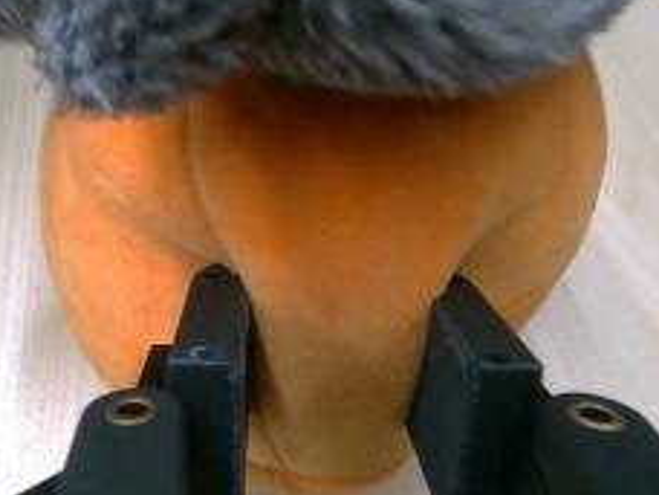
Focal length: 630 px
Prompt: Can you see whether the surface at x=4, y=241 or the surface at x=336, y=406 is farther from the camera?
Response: The surface at x=4, y=241.

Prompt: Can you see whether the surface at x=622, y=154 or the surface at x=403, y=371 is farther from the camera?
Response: The surface at x=622, y=154.

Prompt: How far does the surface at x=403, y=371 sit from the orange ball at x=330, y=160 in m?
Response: ~0.032 m.

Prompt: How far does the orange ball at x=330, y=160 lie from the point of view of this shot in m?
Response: ~0.081 m.

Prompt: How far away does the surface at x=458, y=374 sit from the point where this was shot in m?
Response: ~0.078 m.

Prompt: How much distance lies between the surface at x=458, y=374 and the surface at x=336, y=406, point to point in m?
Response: ~0.021 m.

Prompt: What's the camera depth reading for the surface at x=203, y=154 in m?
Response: ~0.080 m.

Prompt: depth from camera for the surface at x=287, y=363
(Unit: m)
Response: ~0.087 m.

